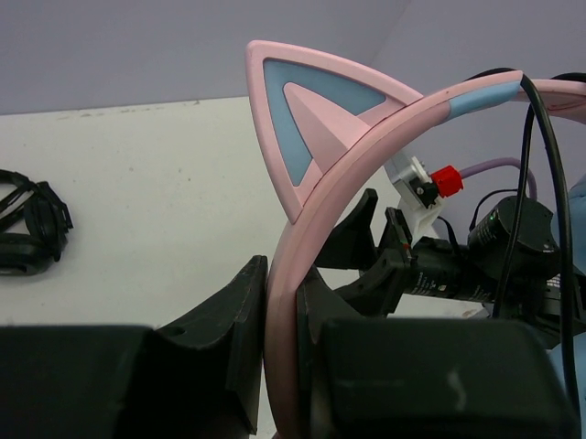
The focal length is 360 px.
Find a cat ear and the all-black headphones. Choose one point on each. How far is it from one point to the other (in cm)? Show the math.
Cat ear: pixel (316, 101), depth ≈ 10.3 cm
All-black headphones: pixel (27, 255), depth ≈ 49.0 cm
Gap in the image plane ≈ 38.5 cm
Depth gap = 49.0 - 10.3 = 38.7 cm
Distance = sqrt(gap in the image plane^2 + depth gap^2) = sqrt(38.5^2 + 38.7^2) = 54.6 cm
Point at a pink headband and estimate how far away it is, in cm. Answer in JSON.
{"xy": [332, 118], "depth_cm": 10.3}
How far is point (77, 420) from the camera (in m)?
0.029
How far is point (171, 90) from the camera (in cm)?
77.4
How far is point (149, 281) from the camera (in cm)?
59.4
